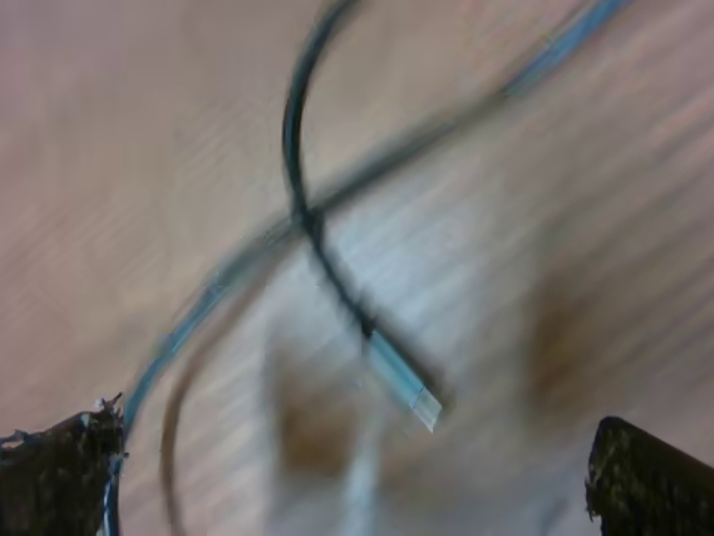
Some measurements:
Q1. How far the fingers are from the metal-tipped plug (cm)?
A1. 4.9

